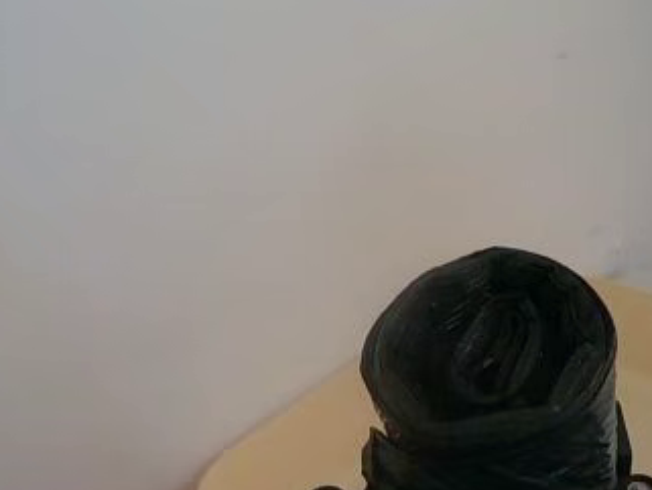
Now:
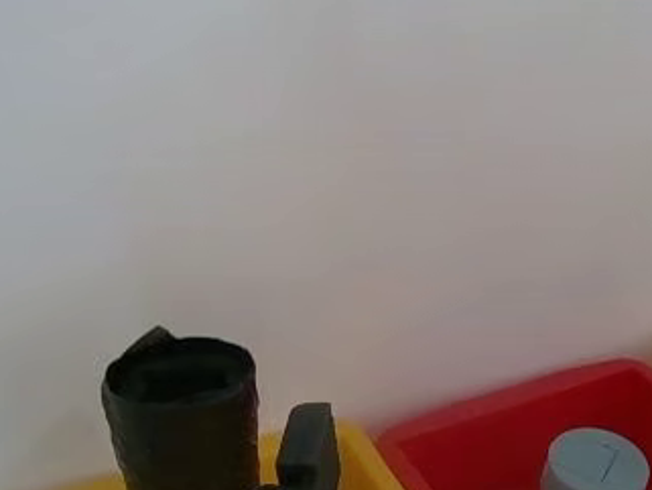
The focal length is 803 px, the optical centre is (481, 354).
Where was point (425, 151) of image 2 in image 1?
out of view
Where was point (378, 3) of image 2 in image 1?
out of view
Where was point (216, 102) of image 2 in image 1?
out of view
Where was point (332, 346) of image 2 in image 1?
out of view
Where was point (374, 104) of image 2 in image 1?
out of view
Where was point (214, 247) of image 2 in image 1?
out of view
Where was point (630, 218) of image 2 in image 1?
[62, 389]
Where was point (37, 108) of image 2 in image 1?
out of view
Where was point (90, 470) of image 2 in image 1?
out of view
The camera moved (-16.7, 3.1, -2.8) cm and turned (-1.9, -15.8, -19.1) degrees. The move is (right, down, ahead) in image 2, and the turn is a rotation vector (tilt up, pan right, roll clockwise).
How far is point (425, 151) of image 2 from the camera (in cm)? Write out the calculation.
Same point in image 1: out of view, so can't triangulate
Depth by eye ≈ 35.1 cm
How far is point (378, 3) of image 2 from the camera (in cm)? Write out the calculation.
Same point in image 1: out of view, so can't triangulate
Depth by eye ≈ 30.7 cm
